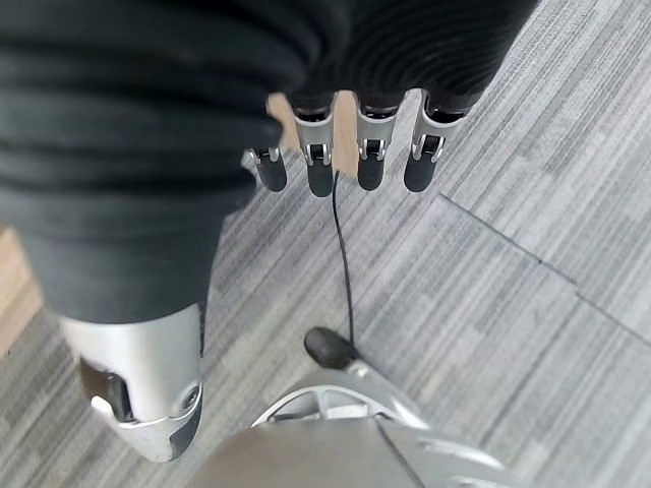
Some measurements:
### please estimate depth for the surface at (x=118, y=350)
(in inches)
Looks like 2.5 inches.

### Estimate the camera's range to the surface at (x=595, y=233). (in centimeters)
Looks like 55.4 centimeters.

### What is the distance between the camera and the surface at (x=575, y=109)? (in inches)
22.9 inches from the camera.

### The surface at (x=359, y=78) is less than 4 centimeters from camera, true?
no

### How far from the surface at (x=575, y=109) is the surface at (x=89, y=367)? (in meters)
I'd say 0.801 meters.

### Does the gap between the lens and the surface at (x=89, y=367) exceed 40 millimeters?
yes

